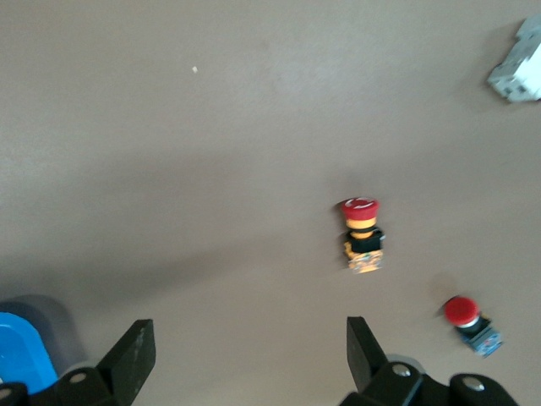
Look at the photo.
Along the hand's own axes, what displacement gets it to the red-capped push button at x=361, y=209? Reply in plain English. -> Head 10.4 cm to the right, 3.4 cm up and 17.6 cm forward.
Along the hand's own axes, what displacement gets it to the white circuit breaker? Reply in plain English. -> Head 25.6 cm to the right, 16.6 cm up and 17.8 cm forward.
